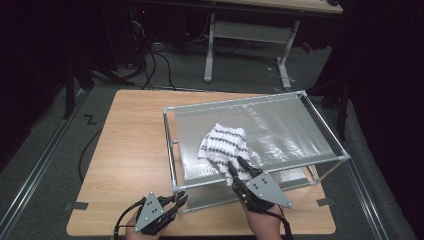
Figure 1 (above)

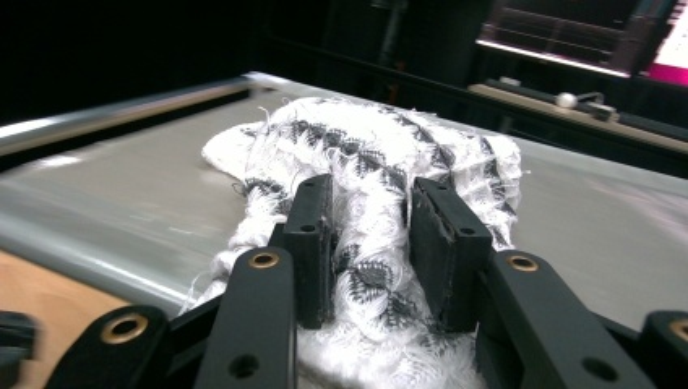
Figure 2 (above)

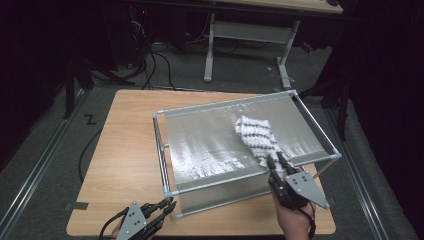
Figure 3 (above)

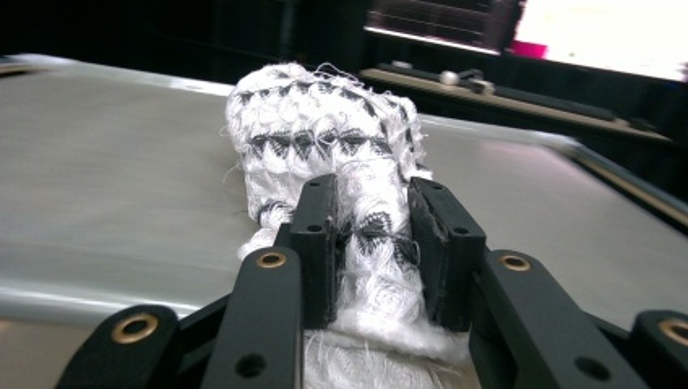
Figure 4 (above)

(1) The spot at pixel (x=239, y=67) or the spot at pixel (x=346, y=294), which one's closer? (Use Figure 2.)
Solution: the spot at pixel (x=346, y=294)
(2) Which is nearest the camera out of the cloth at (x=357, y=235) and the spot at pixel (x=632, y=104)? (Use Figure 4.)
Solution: the cloth at (x=357, y=235)
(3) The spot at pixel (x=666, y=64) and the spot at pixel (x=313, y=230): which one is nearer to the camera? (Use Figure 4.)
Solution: the spot at pixel (x=313, y=230)
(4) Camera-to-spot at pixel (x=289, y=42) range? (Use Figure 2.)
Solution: 1.42 meters
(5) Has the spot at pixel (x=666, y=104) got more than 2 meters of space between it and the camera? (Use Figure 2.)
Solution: no
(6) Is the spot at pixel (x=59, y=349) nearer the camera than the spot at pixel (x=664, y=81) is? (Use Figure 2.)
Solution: yes
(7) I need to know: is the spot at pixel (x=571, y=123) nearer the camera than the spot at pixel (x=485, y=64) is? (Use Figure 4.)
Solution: yes
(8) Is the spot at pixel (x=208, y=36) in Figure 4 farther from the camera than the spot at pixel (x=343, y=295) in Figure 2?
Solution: yes
